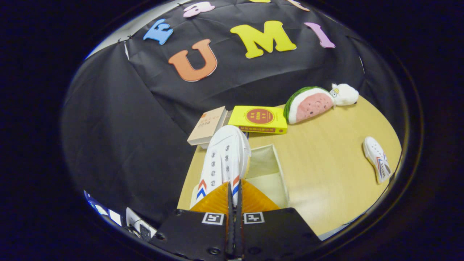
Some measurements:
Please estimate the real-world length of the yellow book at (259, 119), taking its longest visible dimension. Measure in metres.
roughly 0.260 metres
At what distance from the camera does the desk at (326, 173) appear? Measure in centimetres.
roughly 27.8 centimetres
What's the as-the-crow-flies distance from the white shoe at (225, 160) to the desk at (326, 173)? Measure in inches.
roughly 14.1 inches
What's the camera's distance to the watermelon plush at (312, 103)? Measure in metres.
roughly 0.432 metres
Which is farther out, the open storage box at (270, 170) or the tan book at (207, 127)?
the tan book
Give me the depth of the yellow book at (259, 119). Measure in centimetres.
roughly 51.5 centimetres
